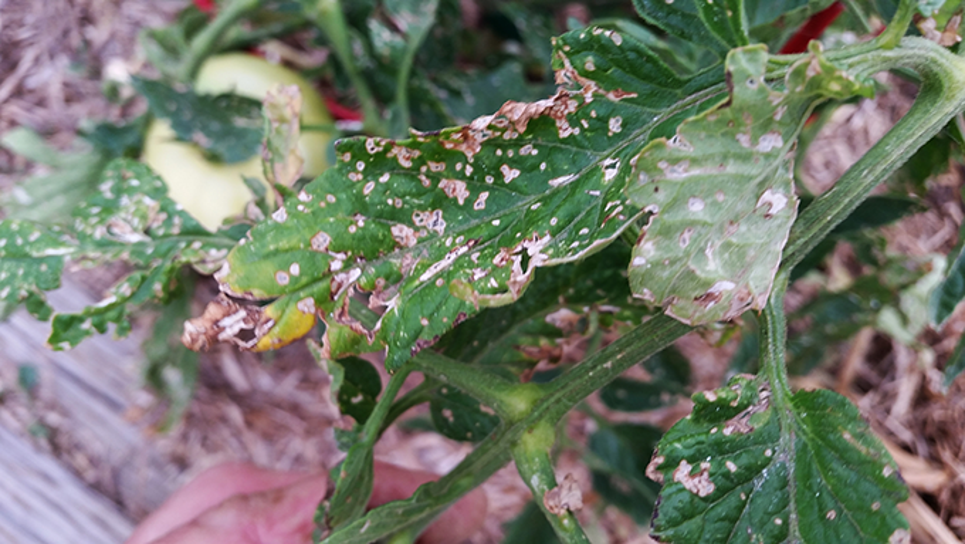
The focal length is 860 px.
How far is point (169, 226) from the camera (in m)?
0.22
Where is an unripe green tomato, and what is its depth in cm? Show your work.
Pixel: (222, 178)
Endpoints: (171, 195), (301, 77)
Apparent size = √((301 − 171)² + (195 − 77)²) = 176 px
Physical size ≈ 6.7 cm
Depth = focal length × physical size / apparent size = 860 × 6.7 / 176 = 32.7 cm
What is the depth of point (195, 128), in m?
0.30
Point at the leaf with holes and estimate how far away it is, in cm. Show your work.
Pixel: (464, 203)
Endpoints: (260, 318), (715, 75)
Apparent size = √((715 − 260)² + (318 − 75)²) = 516 px
Physical size ≈ 9.7 cm
Depth = focal length × physical size / apparent size = 860 × 9.7 / 516 = 16.2 cm
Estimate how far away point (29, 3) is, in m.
0.42
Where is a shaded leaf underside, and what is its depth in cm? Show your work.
Pixel: (725, 191)
Endpoints: (669, 313), (813, 51)
Apparent size = √((813 − 669)² + (313 − 51)²) = 299 px
Physical size ≈ 4.9 cm
Depth = focal length × physical size / apparent size = 860 × 4.9 / 299 = 14.1 cm
